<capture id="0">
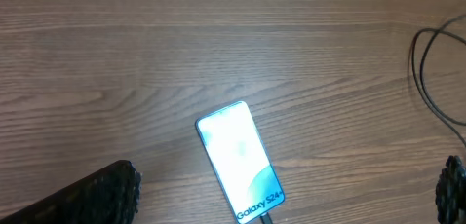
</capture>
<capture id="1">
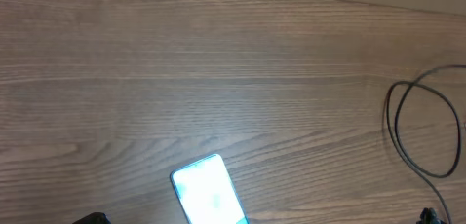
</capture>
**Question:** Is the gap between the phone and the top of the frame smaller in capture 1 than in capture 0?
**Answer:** no

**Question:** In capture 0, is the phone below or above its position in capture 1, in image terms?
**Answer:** above

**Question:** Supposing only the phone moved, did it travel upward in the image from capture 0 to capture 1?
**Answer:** no

